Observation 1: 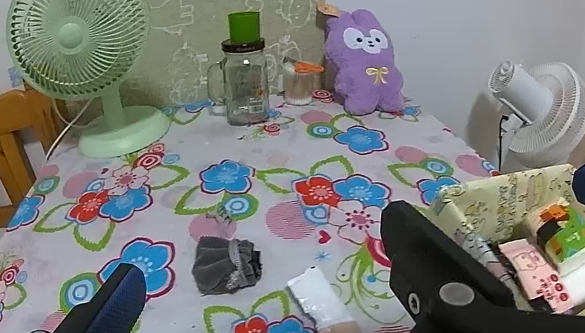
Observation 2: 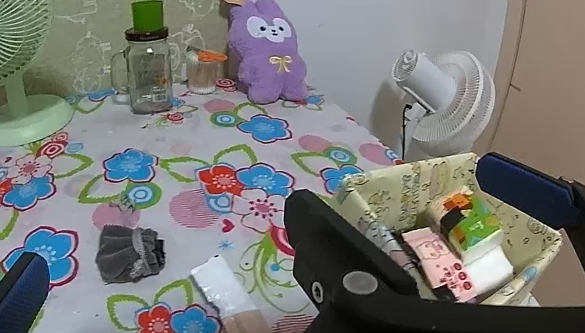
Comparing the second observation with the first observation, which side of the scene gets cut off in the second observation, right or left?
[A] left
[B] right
[A] left
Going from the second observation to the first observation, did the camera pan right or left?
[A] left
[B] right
[A] left
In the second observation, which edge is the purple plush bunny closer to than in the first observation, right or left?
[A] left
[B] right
[A] left
